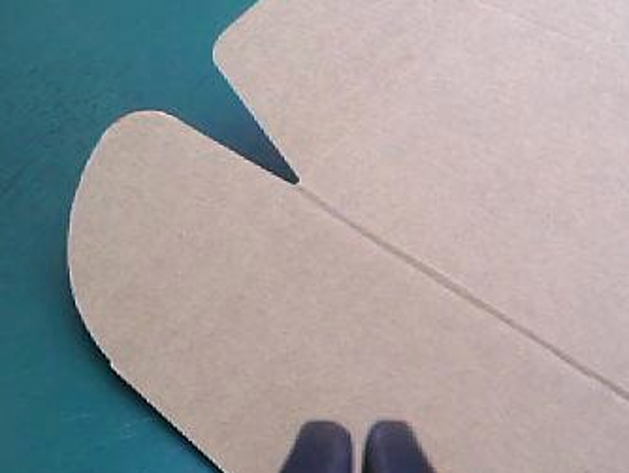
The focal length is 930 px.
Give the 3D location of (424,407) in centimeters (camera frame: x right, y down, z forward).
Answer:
(3.6, 5.6, 30.4)

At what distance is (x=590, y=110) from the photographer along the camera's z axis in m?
0.351

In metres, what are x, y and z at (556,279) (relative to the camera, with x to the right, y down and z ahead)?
(0.083, 0.015, 0.316)

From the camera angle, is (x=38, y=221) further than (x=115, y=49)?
No

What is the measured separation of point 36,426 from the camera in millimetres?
330

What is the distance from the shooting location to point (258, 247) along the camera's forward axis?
361 millimetres

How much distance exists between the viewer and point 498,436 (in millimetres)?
291

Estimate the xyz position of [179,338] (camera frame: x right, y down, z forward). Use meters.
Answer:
(-0.050, 0.038, 0.349)

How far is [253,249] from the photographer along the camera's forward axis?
36.1 centimetres

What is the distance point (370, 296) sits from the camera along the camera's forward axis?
334 mm

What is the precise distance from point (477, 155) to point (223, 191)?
104mm

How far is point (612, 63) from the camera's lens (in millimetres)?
360

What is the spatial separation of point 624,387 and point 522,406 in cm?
3.2

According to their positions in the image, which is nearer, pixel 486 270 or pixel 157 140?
pixel 486 270

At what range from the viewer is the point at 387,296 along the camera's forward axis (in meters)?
0.332

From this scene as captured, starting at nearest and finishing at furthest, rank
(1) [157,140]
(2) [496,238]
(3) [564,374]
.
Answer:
(3) [564,374] → (2) [496,238] → (1) [157,140]

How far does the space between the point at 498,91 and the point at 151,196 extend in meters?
0.149

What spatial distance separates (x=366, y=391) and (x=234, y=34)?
198 millimetres

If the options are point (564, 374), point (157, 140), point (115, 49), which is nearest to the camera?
point (564, 374)

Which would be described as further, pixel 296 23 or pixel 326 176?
pixel 296 23

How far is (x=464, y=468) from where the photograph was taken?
0.946 ft

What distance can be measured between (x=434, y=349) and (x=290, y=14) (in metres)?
0.190

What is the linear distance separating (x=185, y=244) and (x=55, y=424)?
0.086 metres
